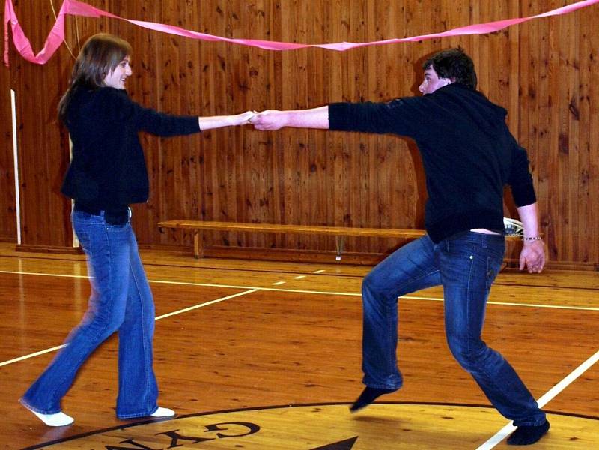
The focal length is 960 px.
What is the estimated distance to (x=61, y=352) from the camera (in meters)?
3.95

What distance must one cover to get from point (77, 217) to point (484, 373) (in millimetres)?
1717

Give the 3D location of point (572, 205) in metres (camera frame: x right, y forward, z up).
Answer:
(2.39, 8.40, 0.17)

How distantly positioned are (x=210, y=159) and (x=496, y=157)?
6.63 m

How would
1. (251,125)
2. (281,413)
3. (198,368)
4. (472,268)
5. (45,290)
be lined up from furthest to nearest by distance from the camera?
(251,125) > (45,290) > (198,368) > (281,413) > (472,268)

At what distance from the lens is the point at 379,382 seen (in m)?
3.95

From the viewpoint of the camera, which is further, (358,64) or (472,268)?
(358,64)

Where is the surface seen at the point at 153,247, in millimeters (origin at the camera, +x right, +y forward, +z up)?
(-1575, 10328, -246)

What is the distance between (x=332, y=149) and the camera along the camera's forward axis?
30.6 ft

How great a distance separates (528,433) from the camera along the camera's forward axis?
145 inches

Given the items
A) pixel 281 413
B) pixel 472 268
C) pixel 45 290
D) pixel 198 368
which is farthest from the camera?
pixel 45 290

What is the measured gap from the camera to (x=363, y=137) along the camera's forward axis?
361 inches

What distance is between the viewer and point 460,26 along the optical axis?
8.66 meters

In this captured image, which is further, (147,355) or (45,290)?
(45,290)

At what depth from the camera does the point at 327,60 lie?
363 inches

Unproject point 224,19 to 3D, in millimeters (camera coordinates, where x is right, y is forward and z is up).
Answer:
(-753, 9695, 2077)

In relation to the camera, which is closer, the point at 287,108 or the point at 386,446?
the point at 386,446

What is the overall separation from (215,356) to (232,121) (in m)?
1.89

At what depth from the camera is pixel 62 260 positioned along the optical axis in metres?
9.63

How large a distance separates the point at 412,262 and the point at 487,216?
39 cm

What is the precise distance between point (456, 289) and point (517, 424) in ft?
2.02

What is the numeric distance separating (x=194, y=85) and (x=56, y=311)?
372cm

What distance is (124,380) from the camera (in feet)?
13.3
